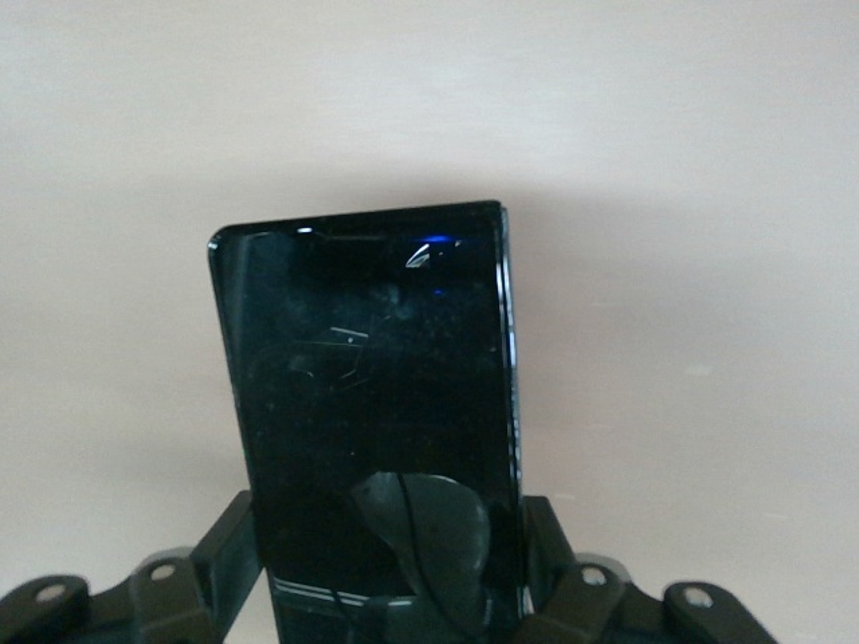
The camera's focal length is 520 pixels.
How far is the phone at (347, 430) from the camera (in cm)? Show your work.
True size ≈ 6.7 cm
Edge pixels: (243, 437), (517, 420)
Apparent size = √((517 − 243)² + (437 − 420)²) = 275 px
Distance from the camera = focal length × true size ÷ apparent size = 520 × 6.7 ÷ 275 = 12.7 cm
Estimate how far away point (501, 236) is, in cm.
10.9
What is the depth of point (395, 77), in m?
0.221
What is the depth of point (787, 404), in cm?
25.0
